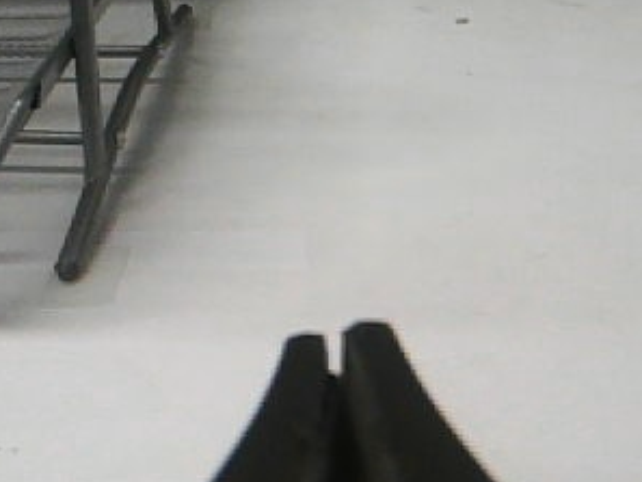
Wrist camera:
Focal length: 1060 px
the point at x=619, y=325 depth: 41 centimeters
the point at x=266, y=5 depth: 69 centimeters
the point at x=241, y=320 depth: 42 centimeters
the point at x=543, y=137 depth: 53 centimeters
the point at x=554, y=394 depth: 38 centimeters
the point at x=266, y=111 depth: 57 centimeters
